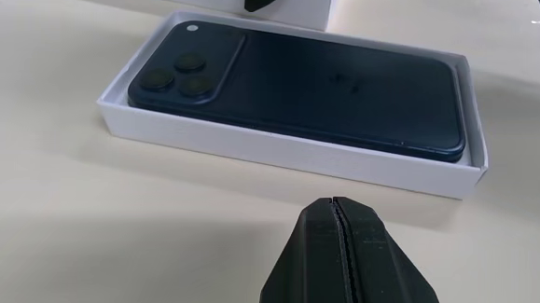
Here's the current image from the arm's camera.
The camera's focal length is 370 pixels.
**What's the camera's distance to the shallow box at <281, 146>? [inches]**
It's 6.4 inches away.

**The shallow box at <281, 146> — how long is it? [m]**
I'd say 0.171 meters.

